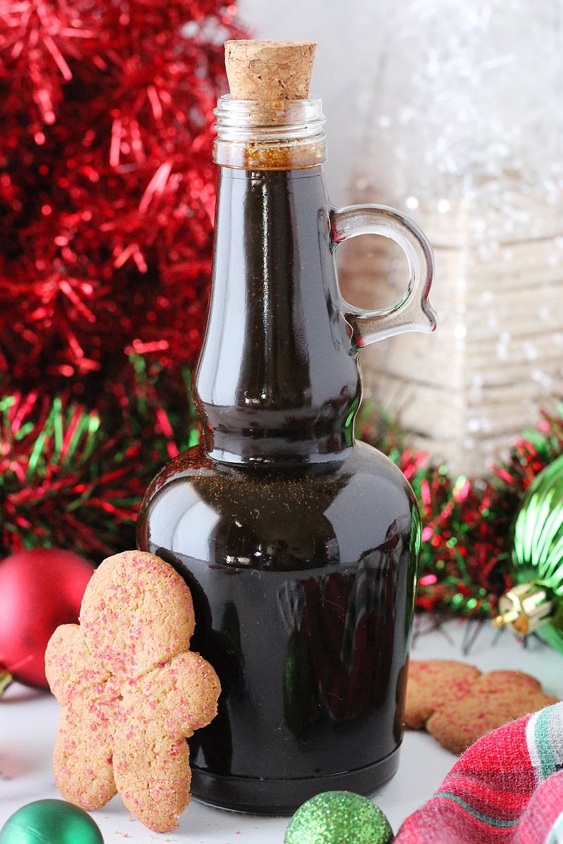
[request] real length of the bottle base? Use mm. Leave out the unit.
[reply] 54
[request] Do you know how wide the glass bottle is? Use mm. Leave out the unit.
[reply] 69
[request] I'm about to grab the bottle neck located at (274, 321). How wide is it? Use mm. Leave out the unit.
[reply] 36
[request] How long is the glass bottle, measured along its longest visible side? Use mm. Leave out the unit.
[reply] 188
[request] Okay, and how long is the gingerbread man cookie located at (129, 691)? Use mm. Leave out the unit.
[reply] 68
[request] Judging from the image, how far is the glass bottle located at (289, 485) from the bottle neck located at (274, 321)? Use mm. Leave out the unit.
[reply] 44
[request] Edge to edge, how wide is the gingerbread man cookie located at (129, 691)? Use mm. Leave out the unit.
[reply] 45
